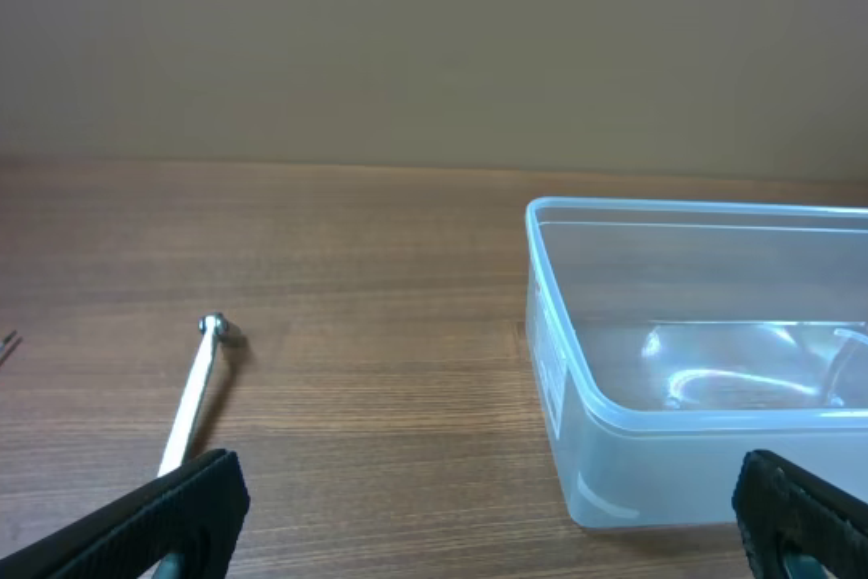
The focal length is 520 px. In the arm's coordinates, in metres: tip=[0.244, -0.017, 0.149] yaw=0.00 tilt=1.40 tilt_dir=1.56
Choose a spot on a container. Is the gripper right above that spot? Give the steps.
Container: at (785, 328)
Where the gripper would land: below the image
Offset right in the image ≈ 0.239 m
Offset up in the image ≈ 0.254 m
Image right, in the arm's axes = (cos(yaw), sin(yaw)) = (cos(0.00), sin(0.00)) = (1.000, 0.000)
Image up, in the arm's axes = (-sin(yaw), cos(yaw)) = (0.000, 1.000)
Move = offset right · image right + offset up · image up = 0.239 · (1.000, 0.000) + 0.254 · (0.000, 1.000) = (0.239, 0.254) m
New position = tip + move = (0.244, -0.017) + (0.239, 0.254) = (0.483, 0.237) m
Distance to move = √(0.239² + 0.254²) = 0.349 m
Lined up (within 0.02 m)? 0.349 ≥ 0.02, so no
